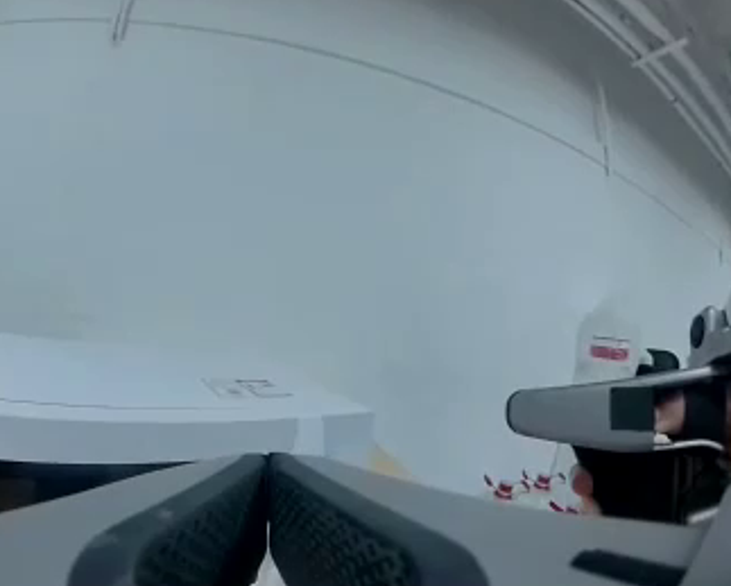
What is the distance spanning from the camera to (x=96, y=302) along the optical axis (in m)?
0.936

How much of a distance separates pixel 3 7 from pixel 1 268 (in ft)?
4.139

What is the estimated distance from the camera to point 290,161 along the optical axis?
122.8 cm

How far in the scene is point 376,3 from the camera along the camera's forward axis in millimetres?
1425

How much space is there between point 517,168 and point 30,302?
2.219 metres

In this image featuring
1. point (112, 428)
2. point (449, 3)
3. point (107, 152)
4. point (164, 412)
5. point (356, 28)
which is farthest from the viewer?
point (449, 3)

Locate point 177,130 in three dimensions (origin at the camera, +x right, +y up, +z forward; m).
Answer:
(-0.662, 0.613, 1.052)

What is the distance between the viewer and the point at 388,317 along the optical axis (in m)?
1.377

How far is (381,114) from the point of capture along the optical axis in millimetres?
1394

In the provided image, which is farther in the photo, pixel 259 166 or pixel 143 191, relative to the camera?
pixel 259 166

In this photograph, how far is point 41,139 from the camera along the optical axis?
32.67 inches

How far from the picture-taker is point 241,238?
1.149 m

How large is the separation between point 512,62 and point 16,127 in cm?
247.2

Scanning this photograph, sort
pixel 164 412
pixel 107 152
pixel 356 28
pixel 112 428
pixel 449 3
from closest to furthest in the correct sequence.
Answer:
1. pixel 112 428
2. pixel 164 412
3. pixel 107 152
4. pixel 356 28
5. pixel 449 3

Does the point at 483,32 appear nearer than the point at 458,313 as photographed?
No

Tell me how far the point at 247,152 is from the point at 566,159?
177.4 cm

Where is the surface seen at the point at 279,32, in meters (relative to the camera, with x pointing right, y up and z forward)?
(-0.305, 1.119, 1.220)

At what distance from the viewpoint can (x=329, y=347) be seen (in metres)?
1.277

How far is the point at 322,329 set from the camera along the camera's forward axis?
1267 millimetres

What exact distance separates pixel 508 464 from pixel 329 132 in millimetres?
1753

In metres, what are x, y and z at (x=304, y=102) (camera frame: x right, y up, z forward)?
(-0.214, 0.766, 1.256)

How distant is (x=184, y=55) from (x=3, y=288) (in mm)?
1158

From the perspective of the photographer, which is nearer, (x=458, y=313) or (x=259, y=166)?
(x=259, y=166)
